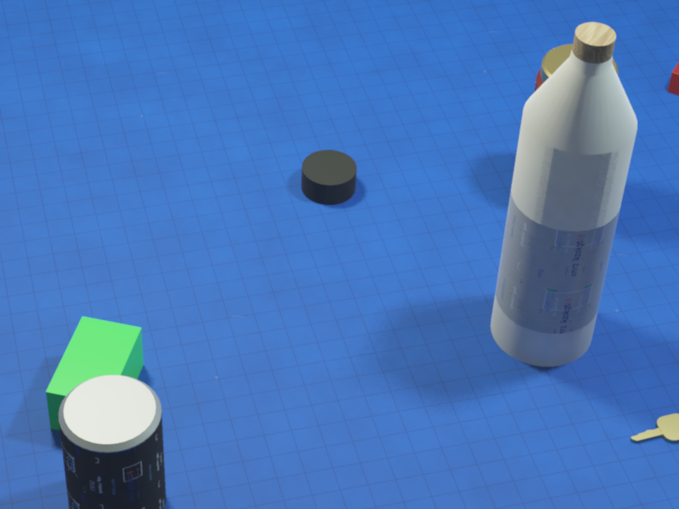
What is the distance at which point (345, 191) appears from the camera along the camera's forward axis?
1.49 m

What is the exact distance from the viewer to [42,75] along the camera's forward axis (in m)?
1.62

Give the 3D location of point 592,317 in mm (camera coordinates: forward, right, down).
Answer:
(1336, 212, 52)

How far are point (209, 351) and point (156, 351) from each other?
44 millimetres

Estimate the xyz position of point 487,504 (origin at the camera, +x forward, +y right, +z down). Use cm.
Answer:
(124.2, 11.5, 19.5)

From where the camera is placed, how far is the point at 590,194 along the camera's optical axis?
4.011ft

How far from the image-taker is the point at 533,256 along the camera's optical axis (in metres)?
1.28

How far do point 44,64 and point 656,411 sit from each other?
28.43 inches

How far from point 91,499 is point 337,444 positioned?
214mm

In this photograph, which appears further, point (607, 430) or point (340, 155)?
point (340, 155)

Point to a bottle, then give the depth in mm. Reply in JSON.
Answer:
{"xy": [564, 206], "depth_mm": 1230}

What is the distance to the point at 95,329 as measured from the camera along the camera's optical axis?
130.1cm

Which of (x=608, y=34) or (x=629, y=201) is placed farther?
(x=629, y=201)

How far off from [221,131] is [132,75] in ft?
0.42

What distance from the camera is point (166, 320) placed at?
1373 mm

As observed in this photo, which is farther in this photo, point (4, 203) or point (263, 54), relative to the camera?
point (263, 54)

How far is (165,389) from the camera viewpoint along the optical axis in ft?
4.31

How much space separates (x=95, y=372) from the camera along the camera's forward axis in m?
1.27
